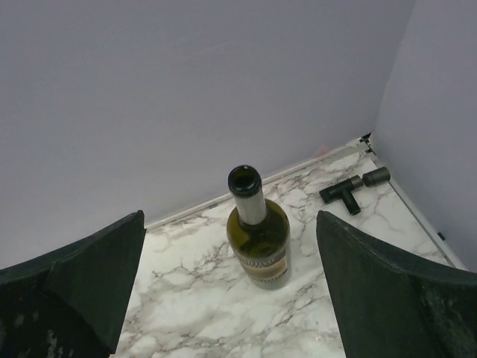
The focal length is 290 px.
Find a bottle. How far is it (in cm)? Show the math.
Location: (257, 224)
Endpoints: (226, 227), (288, 226)
Apparent size = sqrt((288 - 226)^2 + (227 - 226)^2) = 62 px
Physical size ≈ 7.0 cm
Depth = focal length * physical size / apparent size = 290 * 7.0 / 62 = 32.7 cm
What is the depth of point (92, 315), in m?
0.097
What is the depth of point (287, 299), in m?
0.463
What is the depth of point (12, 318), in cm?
6.4
